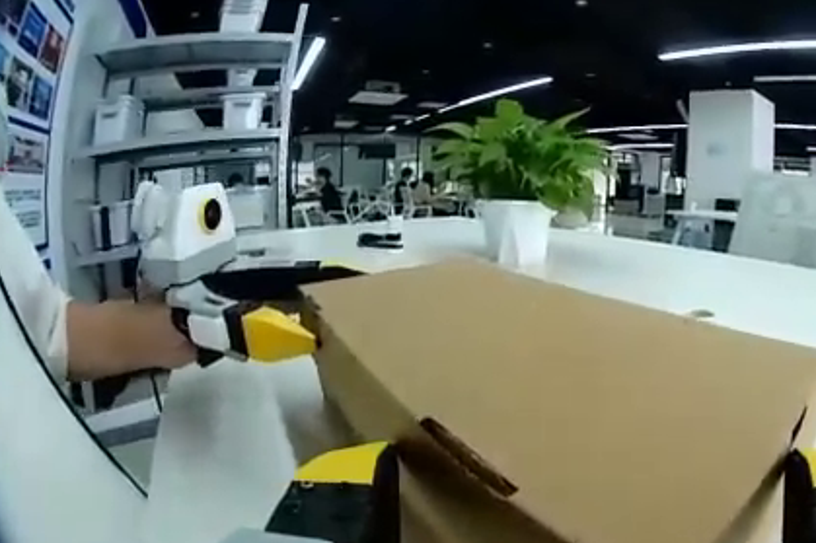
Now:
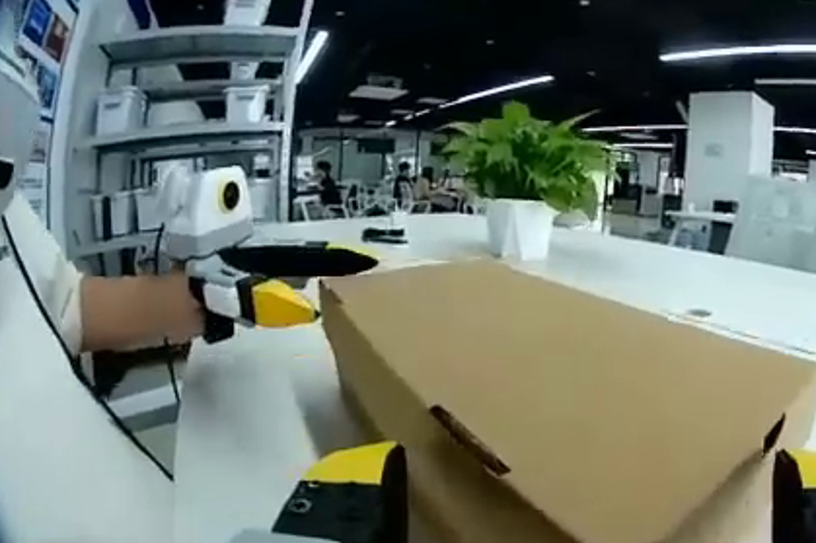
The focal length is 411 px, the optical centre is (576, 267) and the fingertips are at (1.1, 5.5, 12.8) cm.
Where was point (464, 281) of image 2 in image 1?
[458, 283]
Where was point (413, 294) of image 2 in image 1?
[406, 298]
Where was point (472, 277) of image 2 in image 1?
[466, 279]
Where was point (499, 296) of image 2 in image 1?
[496, 299]
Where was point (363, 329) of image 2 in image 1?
[346, 337]
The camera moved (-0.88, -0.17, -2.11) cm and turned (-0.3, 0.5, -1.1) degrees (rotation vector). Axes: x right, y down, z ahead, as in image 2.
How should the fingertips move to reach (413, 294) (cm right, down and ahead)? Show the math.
In image 1: (406, 298)
Lens distortion: too large to triangulate
Estimated depth ~ 21.8 cm
Right of the camera ~ -9.2 cm
Down from the camera ~ 1.5 cm
Offset = (right, down, depth) - fingertips = (-9.2, 1.5, 21.8) - (1.1, 5.5, 12.8) = (-10.3, -4.0, 9.0) cm
Between the fingers? no
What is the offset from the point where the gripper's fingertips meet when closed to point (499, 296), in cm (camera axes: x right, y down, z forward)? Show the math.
In image 1: (496, 299)
Lens distortion: small
With the camera's turn undone = (496, 299) rotated by (0.3, -0.5, 1.1) degrees = (492, 295)
Shift in x = 492 - 499 = -7 px, too small to triangulate
Estimated depth ~ 21.8 cm
Right of the camera = (x - centre x) * depth / focal length = (499 - 576) * 21.8 / 411 = -4.1 cm
Down from the camera = (y - centre y) * depth / focal length = (296 - 267) * 21.8 / 411 = 1.5 cm
Offset = (right, down, depth) - fingertips = (-4.1, 1.5, 21.8) - (1.1, 5.5, 12.8) = (-5.2, -4.0, 9.0) cm
Between the fingers? no
